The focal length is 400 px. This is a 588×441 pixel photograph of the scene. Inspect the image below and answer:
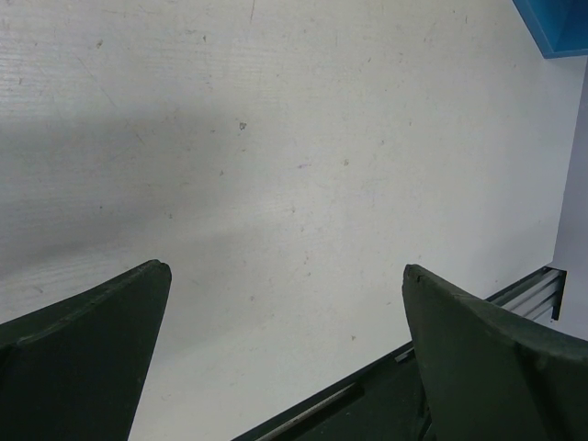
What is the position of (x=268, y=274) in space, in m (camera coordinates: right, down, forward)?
(-0.018, 0.038, 0.278)

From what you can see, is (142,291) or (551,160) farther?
(551,160)

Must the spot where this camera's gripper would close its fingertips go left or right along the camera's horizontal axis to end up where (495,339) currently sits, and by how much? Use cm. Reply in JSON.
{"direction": "right", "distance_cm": 4.4}

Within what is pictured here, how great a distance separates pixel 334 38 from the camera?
0.273 metres

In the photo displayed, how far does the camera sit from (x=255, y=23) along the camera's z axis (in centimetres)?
23.5

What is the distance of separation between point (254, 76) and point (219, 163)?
5.7cm

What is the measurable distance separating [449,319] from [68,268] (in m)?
0.181

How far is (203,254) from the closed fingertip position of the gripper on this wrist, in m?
0.108

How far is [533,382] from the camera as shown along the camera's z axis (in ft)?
0.216

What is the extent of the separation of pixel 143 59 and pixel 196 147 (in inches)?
2.04

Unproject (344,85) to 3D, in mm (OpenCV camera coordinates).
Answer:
(36, -97, 288)

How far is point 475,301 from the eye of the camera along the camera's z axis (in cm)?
10.3

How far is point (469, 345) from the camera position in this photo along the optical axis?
0.090 meters

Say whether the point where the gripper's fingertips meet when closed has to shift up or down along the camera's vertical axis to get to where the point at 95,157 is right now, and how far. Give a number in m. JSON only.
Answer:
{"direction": "up", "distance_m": 0.050}

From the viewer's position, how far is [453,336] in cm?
10.0

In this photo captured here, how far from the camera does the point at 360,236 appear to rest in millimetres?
331

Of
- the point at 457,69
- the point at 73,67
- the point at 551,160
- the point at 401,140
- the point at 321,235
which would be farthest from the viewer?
the point at 551,160

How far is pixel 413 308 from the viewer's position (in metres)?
0.134

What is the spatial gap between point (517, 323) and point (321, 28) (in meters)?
0.234

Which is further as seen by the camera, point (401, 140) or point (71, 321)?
point (401, 140)

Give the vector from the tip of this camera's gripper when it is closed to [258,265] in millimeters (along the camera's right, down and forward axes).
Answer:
(-20, 12, 122)

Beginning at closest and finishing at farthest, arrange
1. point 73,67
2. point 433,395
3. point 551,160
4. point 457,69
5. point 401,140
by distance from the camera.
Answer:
point 433,395 < point 73,67 < point 401,140 < point 457,69 < point 551,160

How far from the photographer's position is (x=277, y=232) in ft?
0.907

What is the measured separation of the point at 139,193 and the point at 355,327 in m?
0.223

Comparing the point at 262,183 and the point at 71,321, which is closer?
the point at 71,321

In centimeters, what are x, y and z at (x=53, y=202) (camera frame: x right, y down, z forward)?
(-11.4, -0.8, 18.9)

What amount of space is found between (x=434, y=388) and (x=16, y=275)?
0.186 m
